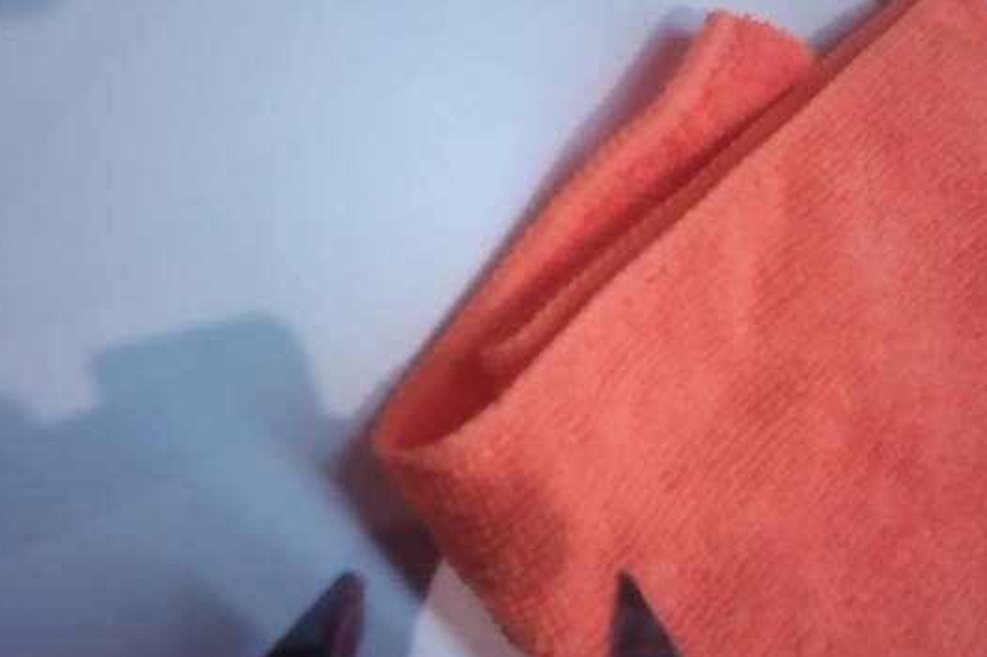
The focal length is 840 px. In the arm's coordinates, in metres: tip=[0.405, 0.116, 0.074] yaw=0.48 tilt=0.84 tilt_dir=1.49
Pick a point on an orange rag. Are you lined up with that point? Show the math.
Orange rag: pixel (805, 368)
Spot straight below the gripper: (375, 555)
Gap right in the image: about 0.073 m
Gap up in the image: about 0.031 m
Image right, in the arm's axes = (cos(yaw), sin(yaw)) = (cos(0.48), sin(0.48)) = (0.887, 0.462)
Image up, in the arm's axes = (-sin(yaw), cos(yaw)) = (-0.462, 0.887)
Move = gap right * image right + gap up * image up = 0.073 * (0.887, 0.462) + 0.031 * (-0.462, 0.887) = (0.050, 0.061) m
Target = tip + move = (0.405, 0.116) + (0.050, 0.061) = (0.455, 0.177) m
Distance to move = sqrt(0.050^2 + 0.061^2) = 0.079 m
Lined up (within 0.02 m)? 0.079 >= 0.02, so no
